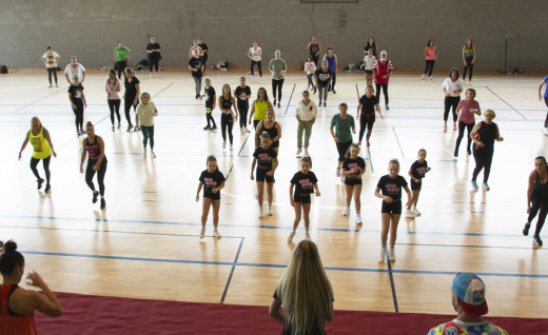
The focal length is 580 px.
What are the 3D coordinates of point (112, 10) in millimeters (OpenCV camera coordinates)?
(-8125, -7914, 28515)

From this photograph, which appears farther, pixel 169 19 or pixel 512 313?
pixel 169 19

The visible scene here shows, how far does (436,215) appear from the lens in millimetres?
11135

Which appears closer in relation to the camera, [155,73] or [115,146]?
[115,146]

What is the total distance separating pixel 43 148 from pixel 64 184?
52.1 inches

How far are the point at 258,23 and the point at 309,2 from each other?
2.61 m

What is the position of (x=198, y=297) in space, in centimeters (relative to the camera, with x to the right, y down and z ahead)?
(-107, 185, 813)

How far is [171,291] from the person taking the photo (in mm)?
8288

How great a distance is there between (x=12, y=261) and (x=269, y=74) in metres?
23.6

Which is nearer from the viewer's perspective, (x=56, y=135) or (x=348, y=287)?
(x=348, y=287)

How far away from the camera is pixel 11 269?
441cm

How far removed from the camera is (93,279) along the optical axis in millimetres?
8576

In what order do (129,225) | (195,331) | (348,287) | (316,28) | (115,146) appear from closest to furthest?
1. (195,331)
2. (348,287)
3. (129,225)
4. (115,146)
5. (316,28)

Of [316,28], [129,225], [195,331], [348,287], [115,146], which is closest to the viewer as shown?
[195,331]

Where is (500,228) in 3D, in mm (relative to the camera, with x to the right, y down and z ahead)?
(4018, 1083, 10582)

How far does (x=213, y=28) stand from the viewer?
28.4 metres

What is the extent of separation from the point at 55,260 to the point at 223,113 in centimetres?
651

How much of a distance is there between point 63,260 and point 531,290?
23.4 feet

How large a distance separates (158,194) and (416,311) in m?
6.28

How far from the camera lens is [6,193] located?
40.0ft

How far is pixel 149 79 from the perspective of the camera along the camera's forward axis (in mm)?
26402

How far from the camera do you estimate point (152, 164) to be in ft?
46.2

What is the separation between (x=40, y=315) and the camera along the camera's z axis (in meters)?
7.47
